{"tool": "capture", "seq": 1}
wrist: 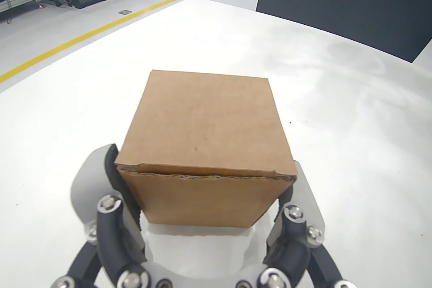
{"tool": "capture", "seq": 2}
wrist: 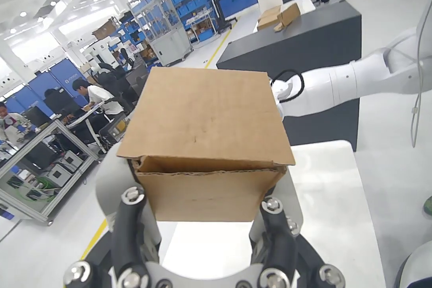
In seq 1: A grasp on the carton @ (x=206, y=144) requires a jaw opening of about 3.3 in.
